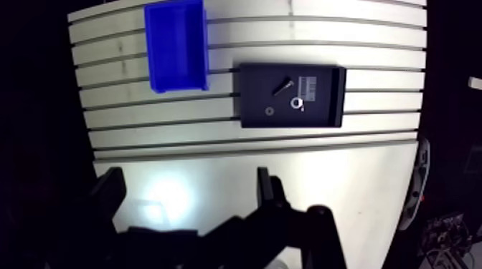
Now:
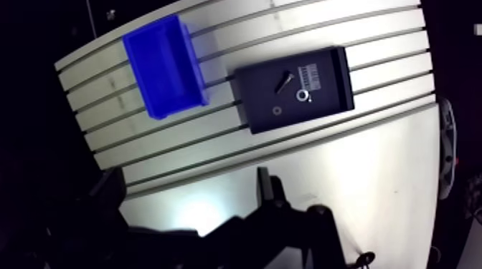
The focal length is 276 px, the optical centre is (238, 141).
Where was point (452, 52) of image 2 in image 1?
[442, 97]
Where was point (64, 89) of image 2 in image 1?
[71, 41]
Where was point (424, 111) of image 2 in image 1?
[404, 145]
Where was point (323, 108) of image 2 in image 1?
[312, 119]
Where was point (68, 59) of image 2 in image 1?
[82, 13]
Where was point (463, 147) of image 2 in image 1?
[431, 188]
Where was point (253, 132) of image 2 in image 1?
[243, 126]
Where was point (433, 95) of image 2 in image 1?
[415, 133]
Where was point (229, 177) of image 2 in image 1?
[209, 163]
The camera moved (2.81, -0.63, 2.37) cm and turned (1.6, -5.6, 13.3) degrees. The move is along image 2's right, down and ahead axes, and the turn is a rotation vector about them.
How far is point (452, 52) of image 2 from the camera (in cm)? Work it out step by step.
Match in image 1: (442, 97)
Lens distortion: too large to triangulate
Depth ≈ 127.4 cm
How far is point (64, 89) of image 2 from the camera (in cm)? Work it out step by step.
Match in image 1: (71, 41)
Lens distortion: too large to triangulate
Depth ≈ 50.9 cm
